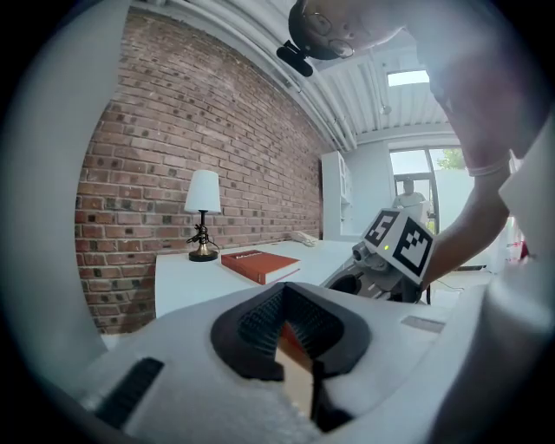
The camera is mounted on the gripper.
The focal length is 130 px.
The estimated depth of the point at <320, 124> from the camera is 1.97m.
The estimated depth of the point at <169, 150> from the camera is 0.50m.
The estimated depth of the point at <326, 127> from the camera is 2.00m.
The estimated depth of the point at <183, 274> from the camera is 0.34m.
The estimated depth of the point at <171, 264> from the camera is 0.40m.
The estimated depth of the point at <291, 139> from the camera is 1.34m.
